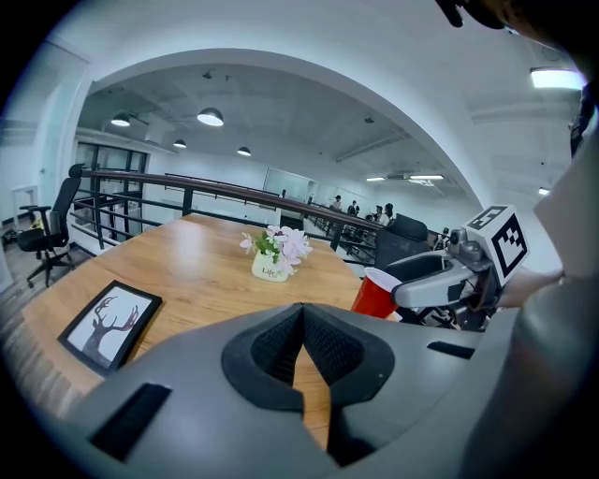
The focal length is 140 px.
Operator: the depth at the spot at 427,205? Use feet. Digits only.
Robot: 12.9
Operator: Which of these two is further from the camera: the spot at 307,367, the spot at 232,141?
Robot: spot at 232,141
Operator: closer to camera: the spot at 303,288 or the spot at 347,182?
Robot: spot at 303,288
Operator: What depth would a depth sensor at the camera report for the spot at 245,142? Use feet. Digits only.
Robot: 14.9
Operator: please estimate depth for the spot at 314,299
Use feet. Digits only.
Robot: 1.4
